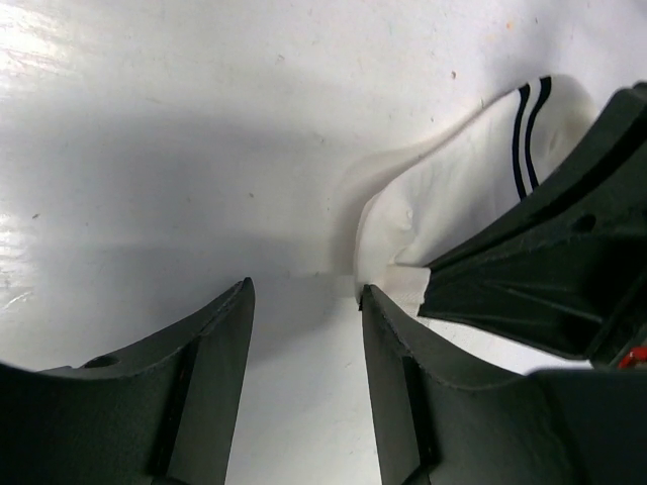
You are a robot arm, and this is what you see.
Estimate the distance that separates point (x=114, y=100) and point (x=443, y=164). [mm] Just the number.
137
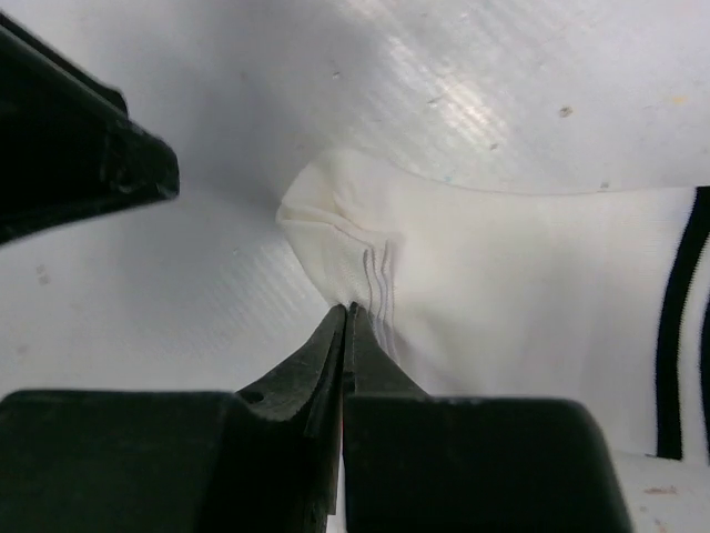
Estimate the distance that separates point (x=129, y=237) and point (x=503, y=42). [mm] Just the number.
159
